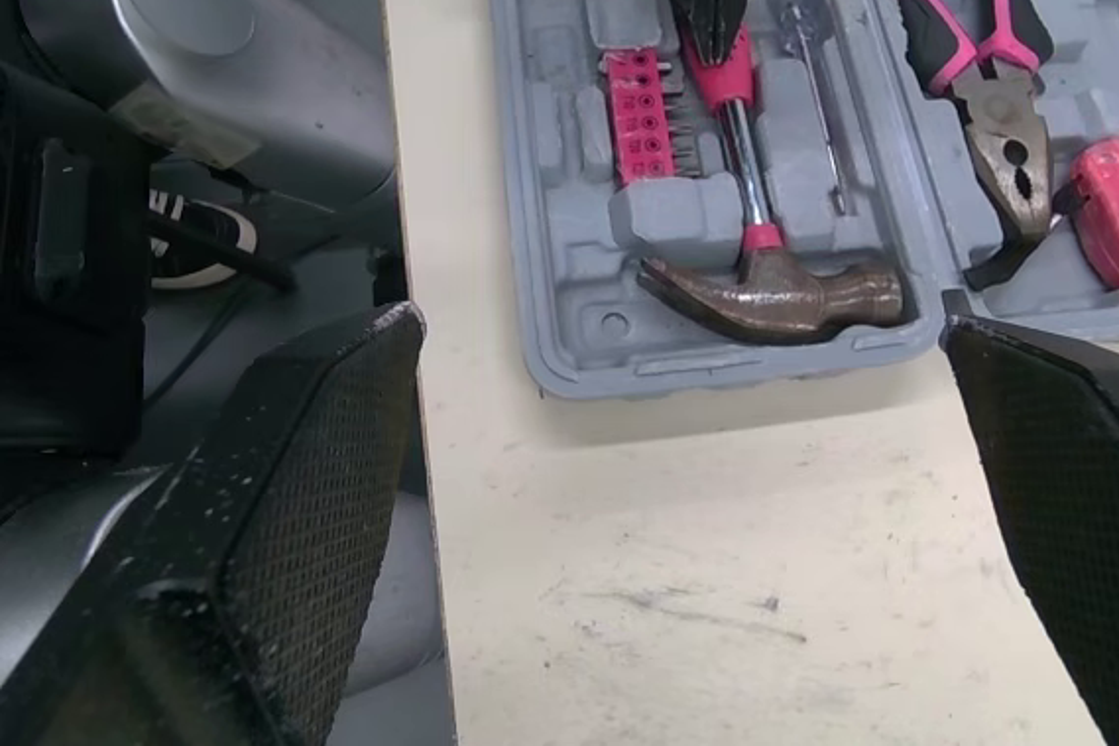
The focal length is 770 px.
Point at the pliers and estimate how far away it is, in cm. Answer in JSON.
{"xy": [986, 77], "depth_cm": 25.5}
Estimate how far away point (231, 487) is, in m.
0.06
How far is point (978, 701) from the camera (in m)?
0.20
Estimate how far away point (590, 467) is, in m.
0.21
